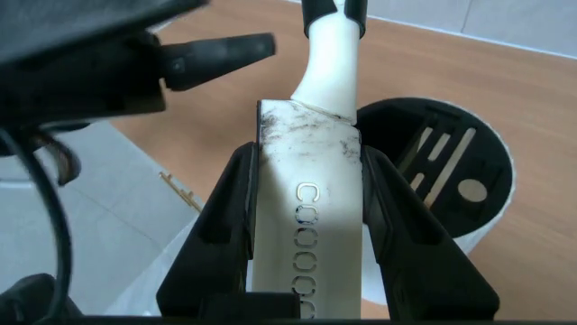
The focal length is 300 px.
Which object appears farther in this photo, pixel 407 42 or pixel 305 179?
pixel 407 42

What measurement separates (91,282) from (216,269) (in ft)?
4.449

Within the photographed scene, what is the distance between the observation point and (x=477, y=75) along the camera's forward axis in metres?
0.566

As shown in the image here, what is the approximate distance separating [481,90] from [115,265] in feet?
4.411

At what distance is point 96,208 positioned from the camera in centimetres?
101.9

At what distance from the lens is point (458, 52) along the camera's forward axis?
2.026 ft

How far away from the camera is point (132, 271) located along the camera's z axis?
4.090 ft

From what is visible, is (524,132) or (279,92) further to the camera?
(279,92)

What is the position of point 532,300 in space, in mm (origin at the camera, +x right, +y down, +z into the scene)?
(276, 158, 330)

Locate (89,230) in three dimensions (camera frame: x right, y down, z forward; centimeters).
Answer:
(-70.1, 24.6, 102.9)

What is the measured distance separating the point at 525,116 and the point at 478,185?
371 millimetres

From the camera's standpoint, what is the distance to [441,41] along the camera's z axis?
25.79 inches

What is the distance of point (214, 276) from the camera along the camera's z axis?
71mm

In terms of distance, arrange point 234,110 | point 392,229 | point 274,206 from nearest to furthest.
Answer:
point 392,229 < point 274,206 < point 234,110

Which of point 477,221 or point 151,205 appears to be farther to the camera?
point 151,205

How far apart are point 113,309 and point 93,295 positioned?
146 millimetres

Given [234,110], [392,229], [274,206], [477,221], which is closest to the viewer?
[392,229]

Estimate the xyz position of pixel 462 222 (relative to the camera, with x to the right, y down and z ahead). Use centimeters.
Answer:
(12.5, 4.4, 20.9)

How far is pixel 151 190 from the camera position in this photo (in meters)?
1.151

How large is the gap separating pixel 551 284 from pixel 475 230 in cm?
23.5

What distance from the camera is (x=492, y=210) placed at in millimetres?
209

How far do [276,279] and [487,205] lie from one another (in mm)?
177

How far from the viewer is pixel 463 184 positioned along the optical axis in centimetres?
22.5
